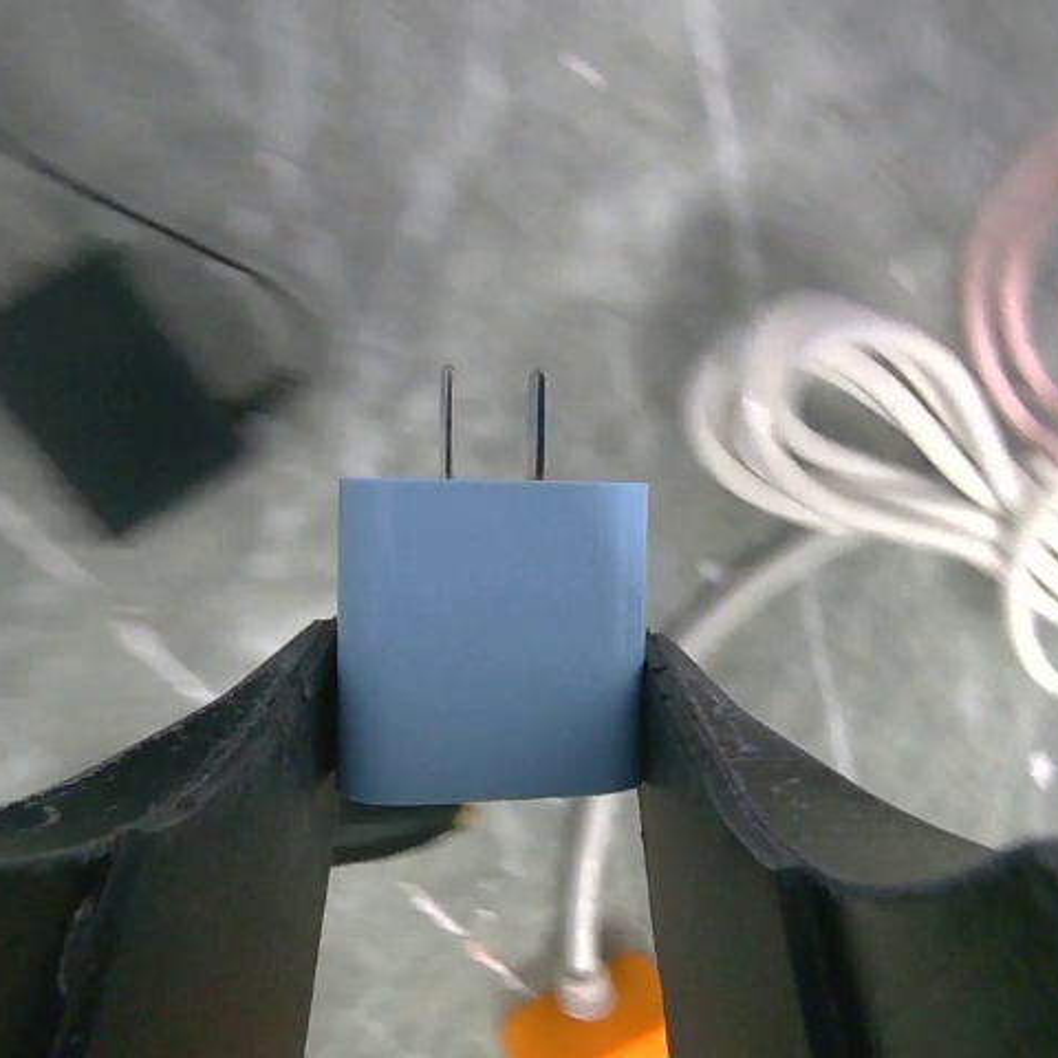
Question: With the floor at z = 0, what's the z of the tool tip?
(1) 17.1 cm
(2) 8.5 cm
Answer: (2) 8.5 cm

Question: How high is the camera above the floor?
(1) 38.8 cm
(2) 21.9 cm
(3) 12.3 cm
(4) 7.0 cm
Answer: (2) 21.9 cm

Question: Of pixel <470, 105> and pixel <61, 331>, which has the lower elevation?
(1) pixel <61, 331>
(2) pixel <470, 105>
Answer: (2) pixel <470, 105>

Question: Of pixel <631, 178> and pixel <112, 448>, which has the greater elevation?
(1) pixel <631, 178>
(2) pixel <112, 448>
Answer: (2) pixel <112, 448>

